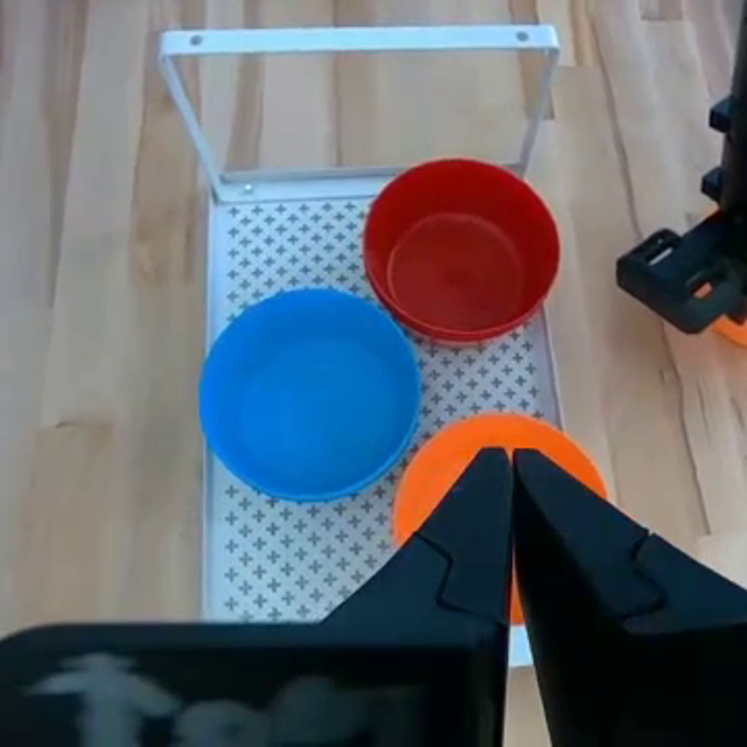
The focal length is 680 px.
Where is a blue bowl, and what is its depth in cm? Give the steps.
Pixel: (310, 370)
Endpoints: (200, 395), (420, 395)
Apparent span = 420 - 200 = 220 px
Actual span ≈ 12.2 cm
Depth = focal length * actual span / apparent span = 680 * 12.2 / 220 = 37.7 cm
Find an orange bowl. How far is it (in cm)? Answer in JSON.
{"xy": [513, 426], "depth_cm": 38.4}
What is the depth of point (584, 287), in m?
0.473
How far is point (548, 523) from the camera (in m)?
0.080
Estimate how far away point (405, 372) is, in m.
0.396
